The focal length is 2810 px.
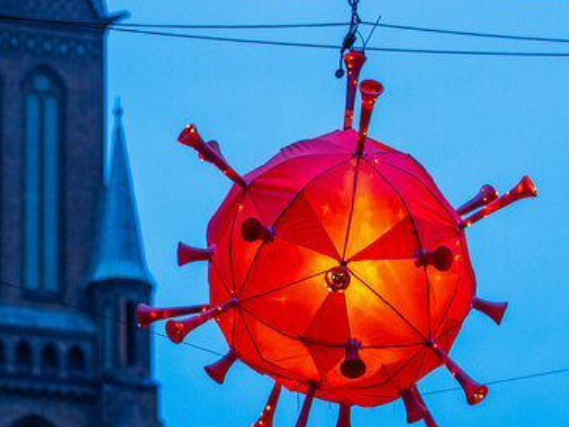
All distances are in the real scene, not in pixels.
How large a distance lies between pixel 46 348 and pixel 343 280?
2528 inches

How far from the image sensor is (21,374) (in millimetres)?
76085

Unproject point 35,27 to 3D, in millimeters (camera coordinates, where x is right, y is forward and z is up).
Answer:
(-7035, 79156, 5248)

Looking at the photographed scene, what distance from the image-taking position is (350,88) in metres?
13.4

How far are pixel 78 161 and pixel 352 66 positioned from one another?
66767 mm

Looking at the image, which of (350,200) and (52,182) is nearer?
(350,200)

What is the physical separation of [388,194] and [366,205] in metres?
0.13

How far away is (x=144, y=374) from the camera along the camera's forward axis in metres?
75.5

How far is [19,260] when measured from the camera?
77.6 metres

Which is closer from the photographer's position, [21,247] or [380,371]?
[380,371]

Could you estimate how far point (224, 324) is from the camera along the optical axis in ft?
43.7

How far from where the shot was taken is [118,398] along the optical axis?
246 feet

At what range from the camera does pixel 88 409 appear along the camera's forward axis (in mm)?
76218

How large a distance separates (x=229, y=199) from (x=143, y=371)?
6253 centimetres

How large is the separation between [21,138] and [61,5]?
12.9 feet

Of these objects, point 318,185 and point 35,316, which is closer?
point 318,185

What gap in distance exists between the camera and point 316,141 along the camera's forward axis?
13251 millimetres

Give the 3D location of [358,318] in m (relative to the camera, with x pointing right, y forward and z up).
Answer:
(0.34, 12.99, -0.48)

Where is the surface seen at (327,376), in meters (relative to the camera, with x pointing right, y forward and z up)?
(0.20, 13.20, -0.76)

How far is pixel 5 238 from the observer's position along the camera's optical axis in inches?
3069

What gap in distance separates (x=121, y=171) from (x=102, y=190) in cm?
80
